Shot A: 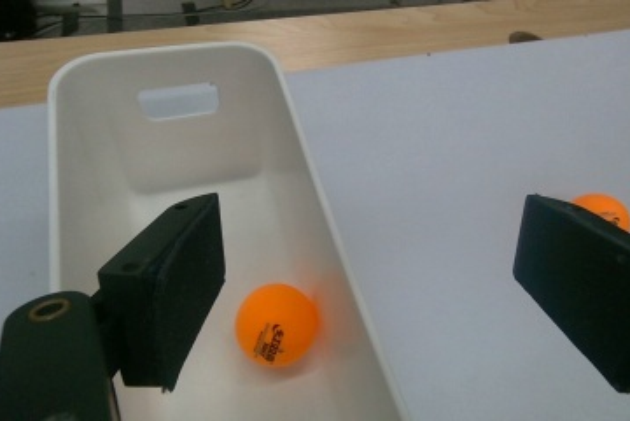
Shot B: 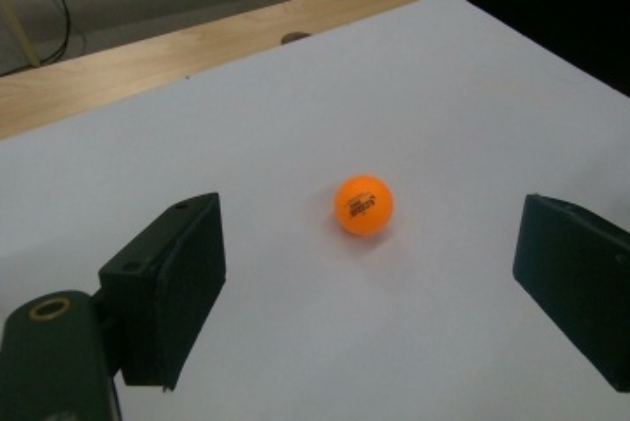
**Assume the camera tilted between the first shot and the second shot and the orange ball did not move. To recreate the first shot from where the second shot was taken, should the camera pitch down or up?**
Up.

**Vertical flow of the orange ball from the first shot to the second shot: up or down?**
Up.

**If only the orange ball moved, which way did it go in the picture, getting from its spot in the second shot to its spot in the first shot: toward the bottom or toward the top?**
Toward the bottom.

